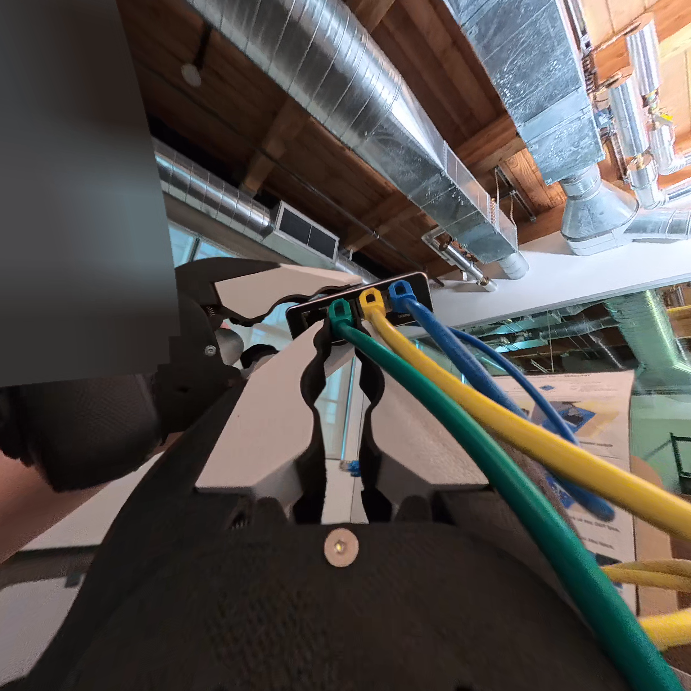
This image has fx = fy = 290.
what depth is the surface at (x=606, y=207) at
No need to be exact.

It's about 2.1 m away.

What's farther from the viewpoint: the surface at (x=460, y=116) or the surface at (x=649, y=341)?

The surface at (x=649, y=341).

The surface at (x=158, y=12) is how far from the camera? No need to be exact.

Its depth is about 1.9 m.

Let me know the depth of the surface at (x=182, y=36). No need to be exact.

2.0 m.

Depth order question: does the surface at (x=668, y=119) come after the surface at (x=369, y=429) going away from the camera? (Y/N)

Y

